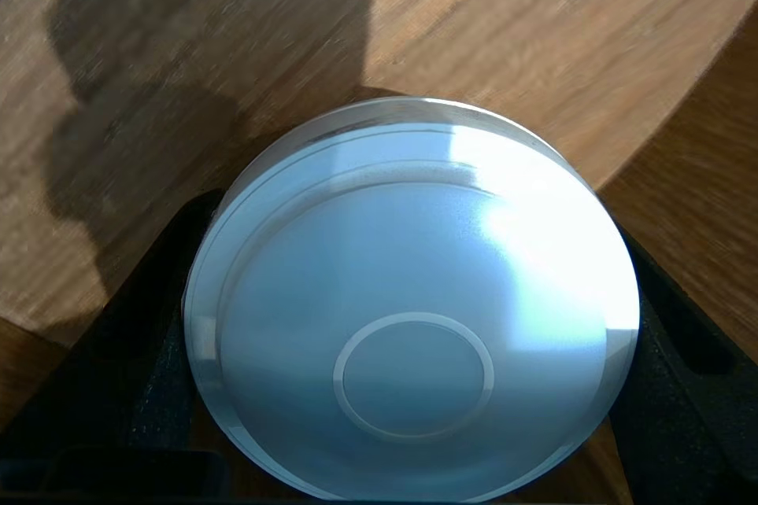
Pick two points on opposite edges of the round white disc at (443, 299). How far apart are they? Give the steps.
Actual size ≈ 7.4 cm
Opposite edges: (183, 296), (640, 302)
Apparent size = √((640 − 183)² + (302 − 296)²) = 457 px
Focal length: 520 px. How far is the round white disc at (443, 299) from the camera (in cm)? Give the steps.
Depth = focal length × actual size ÷ apparent size = 520 × 7.4 ÷ 457 = 8.4 cm
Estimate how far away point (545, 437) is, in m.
0.09
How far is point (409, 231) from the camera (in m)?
0.07
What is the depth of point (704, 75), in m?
0.15
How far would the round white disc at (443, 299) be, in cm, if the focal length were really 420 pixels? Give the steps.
Depth = focal length × actual size ÷ apparent size = 420 × 7.4 ÷ 457 = 6.8 cm
